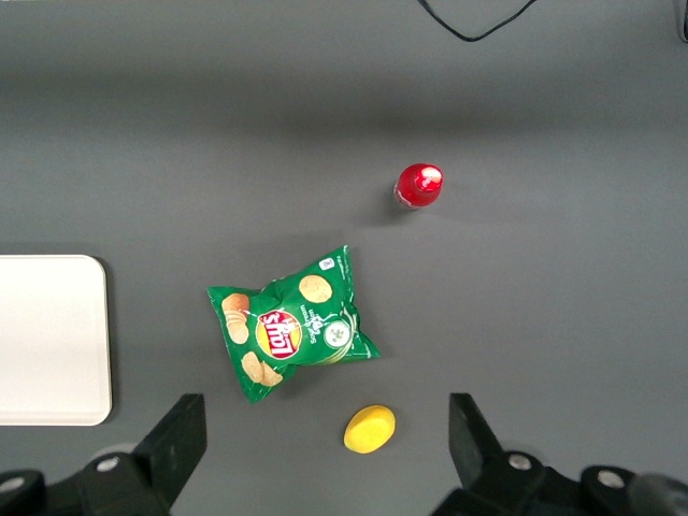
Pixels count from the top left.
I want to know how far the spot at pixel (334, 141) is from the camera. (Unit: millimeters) 590 millimeters
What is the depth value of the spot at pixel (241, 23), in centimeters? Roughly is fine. 58 centimeters
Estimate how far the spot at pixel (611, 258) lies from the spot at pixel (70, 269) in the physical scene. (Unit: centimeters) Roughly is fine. 75 centimeters
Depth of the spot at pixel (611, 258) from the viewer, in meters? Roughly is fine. 0.61 meters
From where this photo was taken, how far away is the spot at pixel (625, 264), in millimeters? 608 millimeters
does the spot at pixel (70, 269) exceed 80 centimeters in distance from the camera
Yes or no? no
